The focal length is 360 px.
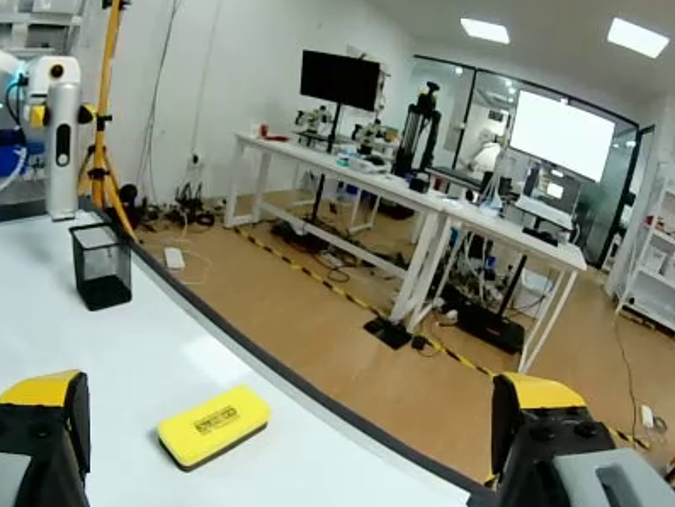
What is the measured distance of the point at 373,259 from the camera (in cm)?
243.5

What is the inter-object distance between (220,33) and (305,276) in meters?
2.12

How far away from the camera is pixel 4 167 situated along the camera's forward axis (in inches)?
45.78

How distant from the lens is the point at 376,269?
2705 mm

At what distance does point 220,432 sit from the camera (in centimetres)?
28.4

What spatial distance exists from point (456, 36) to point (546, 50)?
144.6 cm

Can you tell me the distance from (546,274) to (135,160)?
12.279ft

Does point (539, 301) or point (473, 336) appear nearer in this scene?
point (473, 336)

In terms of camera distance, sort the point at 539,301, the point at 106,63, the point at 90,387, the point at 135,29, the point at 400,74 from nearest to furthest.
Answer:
the point at 90,387
the point at 106,63
the point at 135,29
the point at 539,301
the point at 400,74

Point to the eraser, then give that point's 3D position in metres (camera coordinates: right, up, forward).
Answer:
(215, 422), at (-0.108, -0.160, 0.293)

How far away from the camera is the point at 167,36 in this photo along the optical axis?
2.11 m

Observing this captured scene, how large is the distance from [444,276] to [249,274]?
1.25m

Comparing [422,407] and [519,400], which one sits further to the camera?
[422,407]

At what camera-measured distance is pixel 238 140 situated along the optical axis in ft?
7.98

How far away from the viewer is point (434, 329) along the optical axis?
2108mm

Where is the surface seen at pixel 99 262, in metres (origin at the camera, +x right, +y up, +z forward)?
(-0.299, -0.017, 0.383)

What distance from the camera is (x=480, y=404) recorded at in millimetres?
1559

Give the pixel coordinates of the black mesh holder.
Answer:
(97, 264)

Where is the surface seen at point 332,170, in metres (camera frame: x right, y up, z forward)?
(-0.025, 0.464, 1.989)
